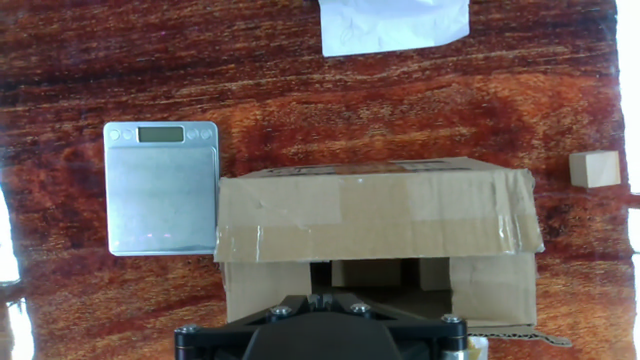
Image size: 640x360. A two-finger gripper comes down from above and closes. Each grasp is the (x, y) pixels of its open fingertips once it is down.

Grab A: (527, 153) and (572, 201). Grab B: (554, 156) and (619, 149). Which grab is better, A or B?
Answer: B

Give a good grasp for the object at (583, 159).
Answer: [[562, 148], [612, 190]]

